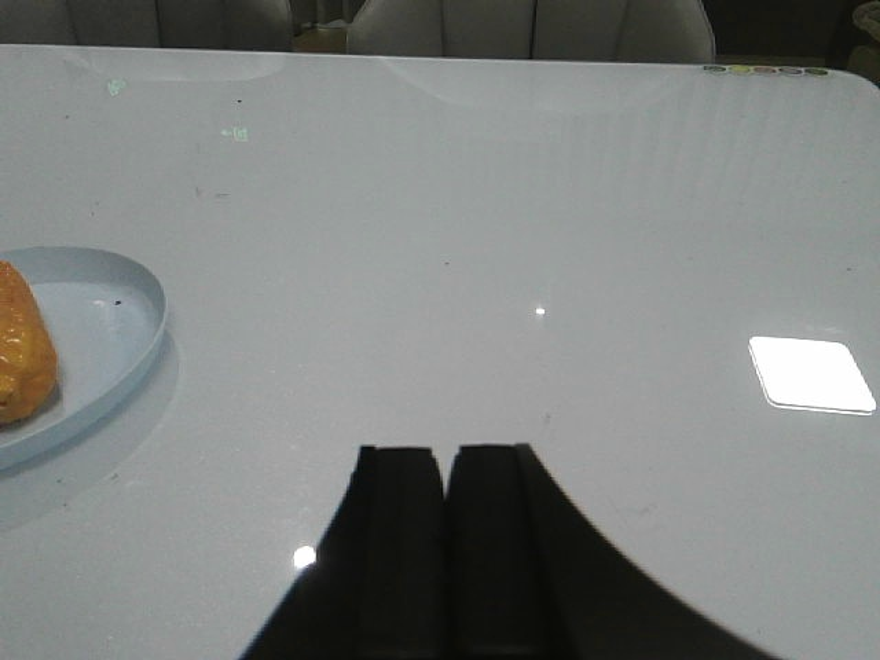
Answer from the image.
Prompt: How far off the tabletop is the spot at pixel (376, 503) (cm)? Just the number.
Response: 16.1

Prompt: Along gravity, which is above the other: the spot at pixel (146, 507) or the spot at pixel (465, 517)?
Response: spot at pixel (465, 517)

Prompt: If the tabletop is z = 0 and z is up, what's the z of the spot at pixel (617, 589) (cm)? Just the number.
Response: 16.8

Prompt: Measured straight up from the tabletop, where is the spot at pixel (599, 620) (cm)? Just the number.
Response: 17.1

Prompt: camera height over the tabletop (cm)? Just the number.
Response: 23.9

